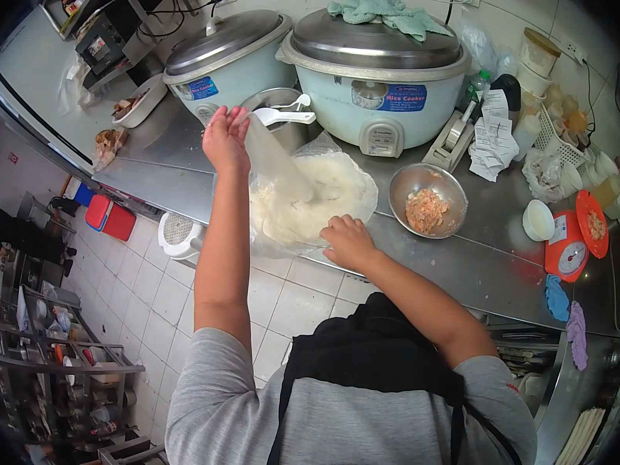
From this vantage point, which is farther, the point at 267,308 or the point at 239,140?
the point at 267,308

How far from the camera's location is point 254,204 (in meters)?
0.56

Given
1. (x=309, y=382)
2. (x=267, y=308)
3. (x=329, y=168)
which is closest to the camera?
(x=309, y=382)

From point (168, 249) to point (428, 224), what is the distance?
3.669 ft

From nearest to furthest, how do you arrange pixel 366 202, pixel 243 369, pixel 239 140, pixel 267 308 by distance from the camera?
pixel 243 369 → pixel 239 140 → pixel 366 202 → pixel 267 308

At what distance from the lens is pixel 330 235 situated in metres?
0.43

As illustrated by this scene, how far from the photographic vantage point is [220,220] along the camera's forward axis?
309 mm

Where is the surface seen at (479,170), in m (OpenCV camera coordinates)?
(0.444, -0.163, 0.492)

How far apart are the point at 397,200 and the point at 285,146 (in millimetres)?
306

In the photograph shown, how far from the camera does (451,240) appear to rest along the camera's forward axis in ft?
1.50

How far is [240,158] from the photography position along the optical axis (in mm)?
321

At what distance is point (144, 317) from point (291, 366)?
180.5cm

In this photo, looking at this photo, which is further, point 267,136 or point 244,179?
point 267,136

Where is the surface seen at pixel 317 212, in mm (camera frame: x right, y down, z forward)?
(16, -46, 531)

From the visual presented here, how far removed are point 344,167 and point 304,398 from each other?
502 millimetres

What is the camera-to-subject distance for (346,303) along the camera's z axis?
4.066ft

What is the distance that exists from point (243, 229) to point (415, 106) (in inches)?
15.41

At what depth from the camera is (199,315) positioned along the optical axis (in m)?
0.29

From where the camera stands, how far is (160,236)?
1080 millimetres

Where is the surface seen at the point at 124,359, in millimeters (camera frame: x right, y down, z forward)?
(-1523, 1038, 1288)

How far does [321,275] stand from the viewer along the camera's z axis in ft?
4.29

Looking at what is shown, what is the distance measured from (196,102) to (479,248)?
84.4 centimetres

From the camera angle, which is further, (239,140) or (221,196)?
(239,140)
